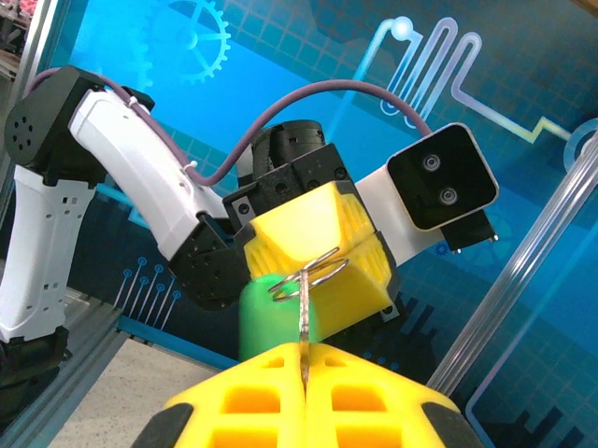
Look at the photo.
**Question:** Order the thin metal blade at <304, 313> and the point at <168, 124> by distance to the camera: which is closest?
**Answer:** The thin metal blade at <304, 313>.

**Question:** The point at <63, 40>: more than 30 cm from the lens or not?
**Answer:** Yes.

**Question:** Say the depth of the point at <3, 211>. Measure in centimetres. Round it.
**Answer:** 68 cm.

